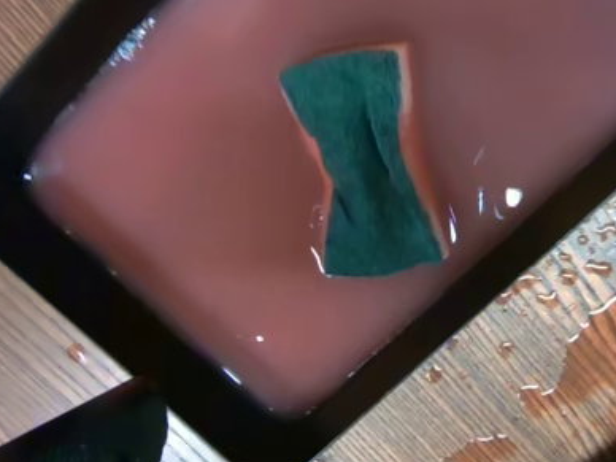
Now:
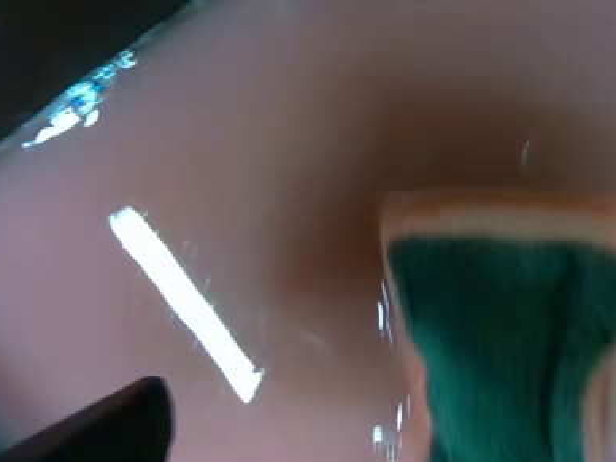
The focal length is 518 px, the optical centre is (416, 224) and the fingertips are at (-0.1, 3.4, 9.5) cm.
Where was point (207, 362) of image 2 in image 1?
[225, 196]
